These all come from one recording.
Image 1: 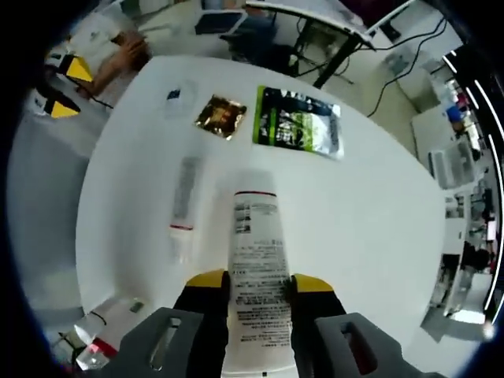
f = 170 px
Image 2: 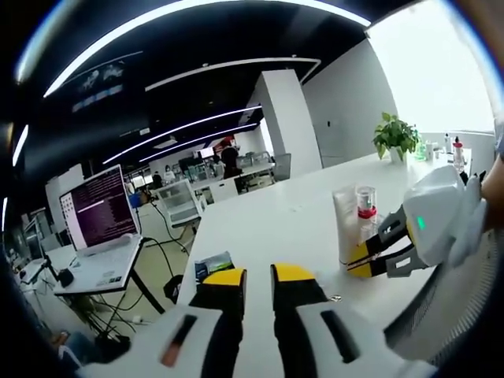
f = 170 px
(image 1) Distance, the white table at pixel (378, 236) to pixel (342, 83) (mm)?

1802

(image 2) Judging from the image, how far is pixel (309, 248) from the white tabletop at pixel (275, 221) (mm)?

246

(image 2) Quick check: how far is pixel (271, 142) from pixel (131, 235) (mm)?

3430

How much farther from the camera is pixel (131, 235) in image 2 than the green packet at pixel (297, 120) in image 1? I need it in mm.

152

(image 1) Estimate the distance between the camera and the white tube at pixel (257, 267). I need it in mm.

107

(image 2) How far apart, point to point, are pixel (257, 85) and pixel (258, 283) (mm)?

3779

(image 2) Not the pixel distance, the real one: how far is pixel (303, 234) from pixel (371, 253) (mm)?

340

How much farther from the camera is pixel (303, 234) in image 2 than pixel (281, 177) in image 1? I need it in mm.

264

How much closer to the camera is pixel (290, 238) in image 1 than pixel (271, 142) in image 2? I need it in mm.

3312

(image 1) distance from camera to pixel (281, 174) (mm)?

231

